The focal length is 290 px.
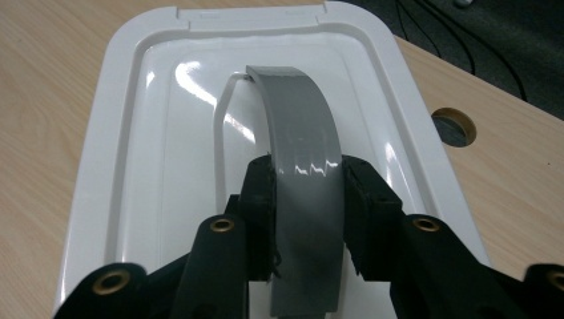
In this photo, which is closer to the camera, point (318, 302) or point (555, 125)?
point (318, 302)

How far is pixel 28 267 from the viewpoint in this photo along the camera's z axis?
9.30 inches

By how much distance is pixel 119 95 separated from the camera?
0.20 metres

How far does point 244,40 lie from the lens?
0.23 m

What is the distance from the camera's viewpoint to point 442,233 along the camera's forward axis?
0.07m

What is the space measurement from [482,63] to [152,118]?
1366mm

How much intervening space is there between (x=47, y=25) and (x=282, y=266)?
0.44 m

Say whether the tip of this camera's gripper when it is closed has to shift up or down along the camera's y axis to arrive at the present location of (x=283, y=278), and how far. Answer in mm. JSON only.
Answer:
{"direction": "down", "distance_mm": 32}

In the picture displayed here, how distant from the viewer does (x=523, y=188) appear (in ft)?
0.92

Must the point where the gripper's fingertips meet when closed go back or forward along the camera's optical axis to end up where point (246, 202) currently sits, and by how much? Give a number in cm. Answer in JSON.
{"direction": "back", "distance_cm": 3.7}

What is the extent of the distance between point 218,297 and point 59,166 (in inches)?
11.94

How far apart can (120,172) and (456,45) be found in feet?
4.61

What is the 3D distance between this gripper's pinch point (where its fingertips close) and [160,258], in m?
0.11

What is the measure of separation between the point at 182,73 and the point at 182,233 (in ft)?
0.39

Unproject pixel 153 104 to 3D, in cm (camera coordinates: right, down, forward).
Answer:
(-9.2, -4.0, 20.8)

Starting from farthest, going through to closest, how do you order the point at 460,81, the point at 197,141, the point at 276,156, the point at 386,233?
the point at 460,81 > the point at 197,141 > the point at 276,156 > the point at 386,233

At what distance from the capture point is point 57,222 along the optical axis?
9.94 inches

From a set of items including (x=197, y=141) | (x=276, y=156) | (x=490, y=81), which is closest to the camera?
(x=276, y=156)

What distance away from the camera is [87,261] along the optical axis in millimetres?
159

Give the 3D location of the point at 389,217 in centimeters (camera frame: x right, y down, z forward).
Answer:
(2.8, 1.5, 7.5)

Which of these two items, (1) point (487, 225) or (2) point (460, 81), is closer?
(1) point (487, 225)

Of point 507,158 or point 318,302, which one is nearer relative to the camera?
point 318,302

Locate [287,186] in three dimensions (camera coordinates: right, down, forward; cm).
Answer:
(0.2, 0.9, 9.4)

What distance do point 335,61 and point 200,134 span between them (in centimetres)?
11.5

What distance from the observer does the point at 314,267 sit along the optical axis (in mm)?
95

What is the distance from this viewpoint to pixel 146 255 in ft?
0.54

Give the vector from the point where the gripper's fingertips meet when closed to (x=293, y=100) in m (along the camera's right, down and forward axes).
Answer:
(-0.004, -0.032, 0.014)
